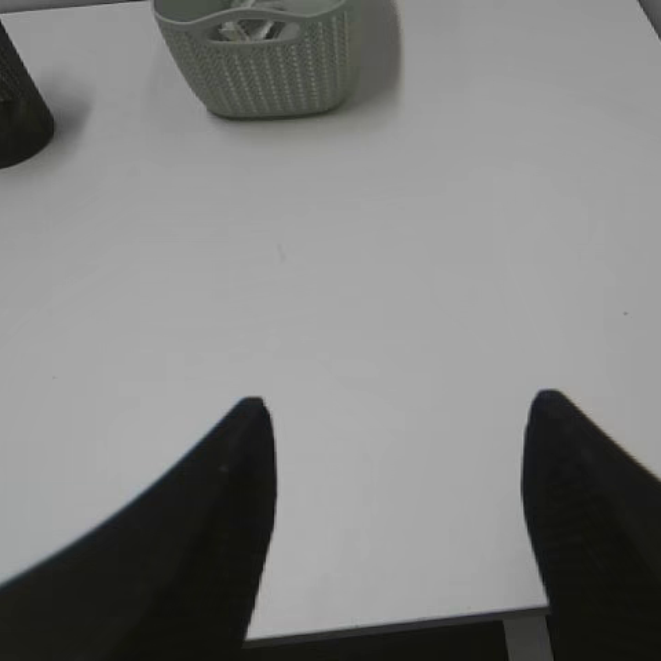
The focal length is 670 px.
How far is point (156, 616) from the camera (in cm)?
6.6
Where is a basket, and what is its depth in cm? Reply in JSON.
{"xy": [302, 72], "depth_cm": 49.3}
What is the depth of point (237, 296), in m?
0.43
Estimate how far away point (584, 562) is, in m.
0.09
